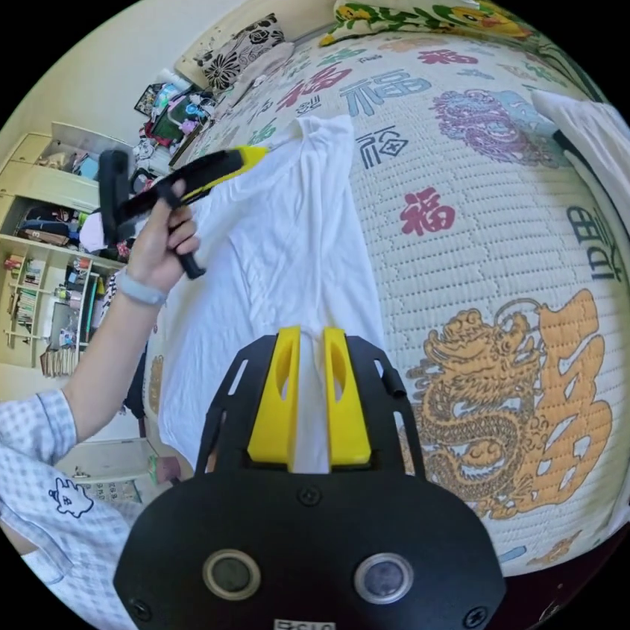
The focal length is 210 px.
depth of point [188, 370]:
31.1 centimeters
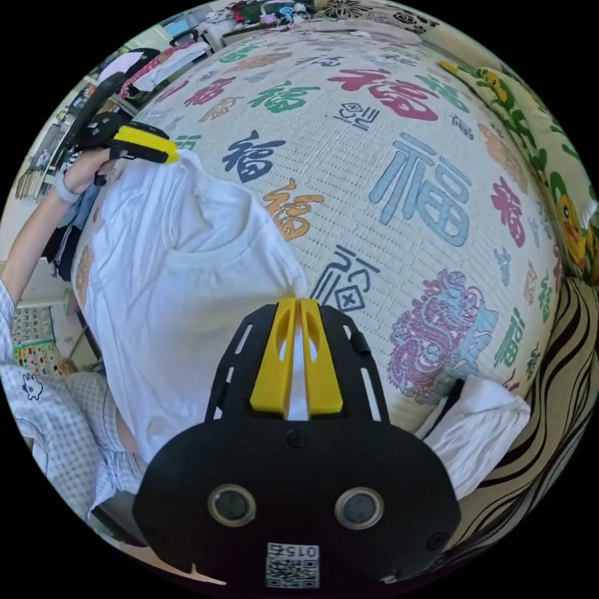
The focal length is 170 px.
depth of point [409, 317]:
15.8 centimeters
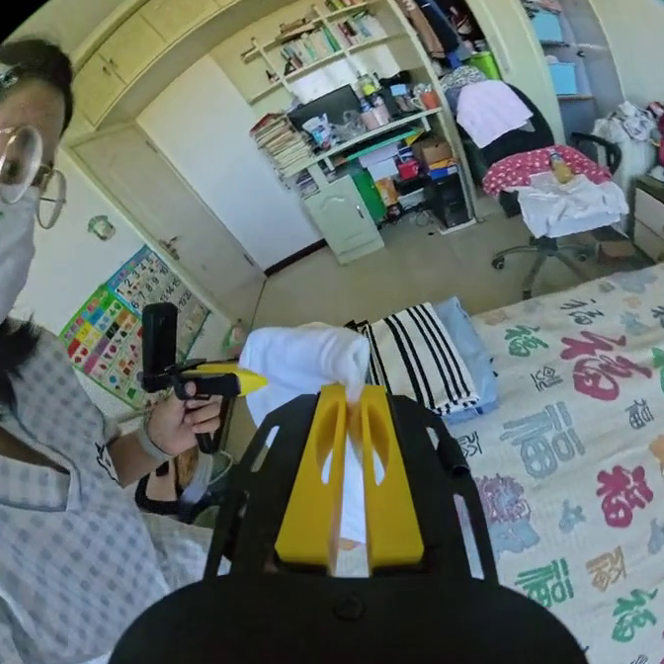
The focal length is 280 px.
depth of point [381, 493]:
6.4 centimeters
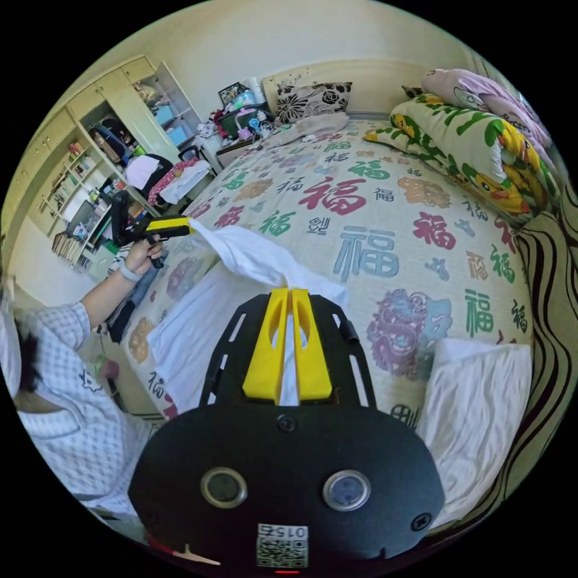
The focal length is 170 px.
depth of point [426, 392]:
18.5 centimeters
